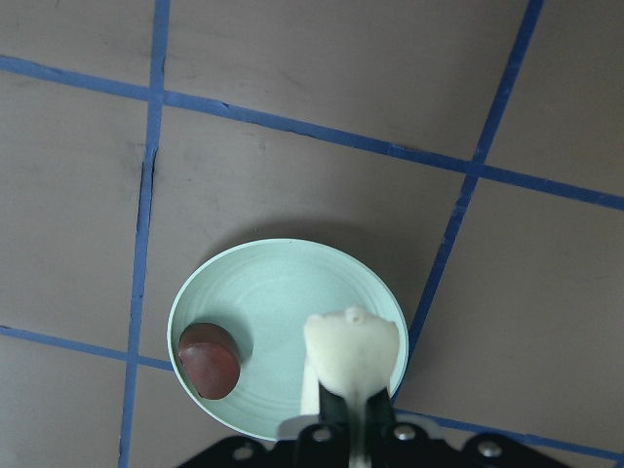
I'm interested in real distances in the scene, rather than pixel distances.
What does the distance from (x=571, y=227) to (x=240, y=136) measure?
0.26 metres

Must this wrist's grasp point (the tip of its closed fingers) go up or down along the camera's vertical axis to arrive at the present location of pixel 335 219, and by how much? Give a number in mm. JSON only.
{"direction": "up", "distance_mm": 69}

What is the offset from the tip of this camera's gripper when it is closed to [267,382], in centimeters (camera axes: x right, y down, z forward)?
(-5.6, 7.8, 25.2)

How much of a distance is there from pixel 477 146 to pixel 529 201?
0.06 m

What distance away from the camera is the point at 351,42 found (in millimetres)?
308

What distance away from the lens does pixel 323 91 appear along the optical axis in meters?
0.32

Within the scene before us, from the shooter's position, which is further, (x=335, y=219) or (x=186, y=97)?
(x=335, y=219)

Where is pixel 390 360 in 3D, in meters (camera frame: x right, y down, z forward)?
(0.024, 0.041, 0.144)

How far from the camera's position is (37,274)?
1.261 feet

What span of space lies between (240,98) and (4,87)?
0.570 ft

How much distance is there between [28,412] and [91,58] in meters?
0.35

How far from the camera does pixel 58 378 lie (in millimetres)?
425

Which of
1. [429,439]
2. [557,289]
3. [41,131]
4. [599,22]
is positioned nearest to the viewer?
[429,439]

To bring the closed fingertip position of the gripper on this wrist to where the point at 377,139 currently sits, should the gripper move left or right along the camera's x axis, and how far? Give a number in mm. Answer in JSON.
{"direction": "right", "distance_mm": 33}

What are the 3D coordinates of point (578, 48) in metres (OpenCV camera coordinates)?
(0.177, -0.125, 0.303)

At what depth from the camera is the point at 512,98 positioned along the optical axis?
317 millimetres

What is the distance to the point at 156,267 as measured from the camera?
0.38 metres

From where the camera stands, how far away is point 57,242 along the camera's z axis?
1.223 feet

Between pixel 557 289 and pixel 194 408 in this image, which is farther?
pixel 194 408

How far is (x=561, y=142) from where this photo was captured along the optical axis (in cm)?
32.6

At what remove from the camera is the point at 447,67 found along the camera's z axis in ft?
1.02

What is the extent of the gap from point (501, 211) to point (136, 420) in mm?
387

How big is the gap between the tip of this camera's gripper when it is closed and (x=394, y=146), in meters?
0.22

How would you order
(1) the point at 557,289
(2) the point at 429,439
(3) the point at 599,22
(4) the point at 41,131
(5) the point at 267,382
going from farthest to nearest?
(5) the point at 267,382, (1) the point at 557,289, (4) the point at 41,131, (3) the point at 599,22, (2) the point at 429,439

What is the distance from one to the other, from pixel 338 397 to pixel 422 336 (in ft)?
0.89

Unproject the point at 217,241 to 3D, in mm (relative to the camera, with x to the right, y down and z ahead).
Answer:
(-80, 7, 367)
